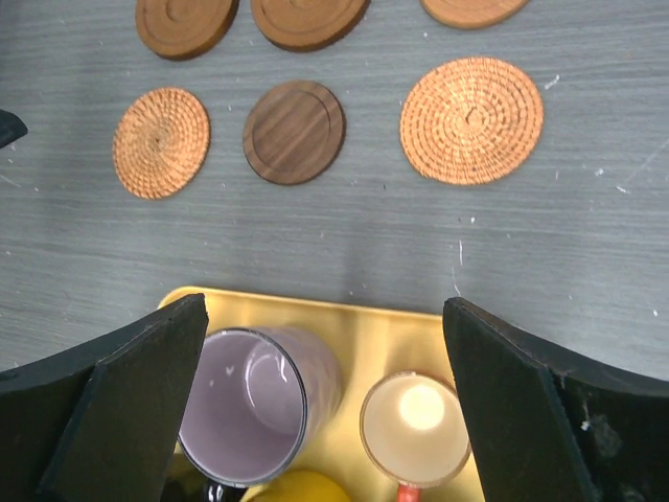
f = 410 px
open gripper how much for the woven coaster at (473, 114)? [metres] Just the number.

0.098

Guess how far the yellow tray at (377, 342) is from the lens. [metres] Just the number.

0.299

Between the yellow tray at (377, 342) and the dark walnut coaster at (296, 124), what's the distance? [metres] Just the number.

0.185

